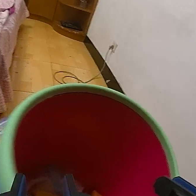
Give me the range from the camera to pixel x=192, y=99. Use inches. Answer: approximately 31.9 inches
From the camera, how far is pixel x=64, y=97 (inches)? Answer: approximately 9.7 inches
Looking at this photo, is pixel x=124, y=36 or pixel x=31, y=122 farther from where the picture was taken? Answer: pixel x=124, y=36
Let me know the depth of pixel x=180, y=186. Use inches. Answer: approximately 5.3 inches
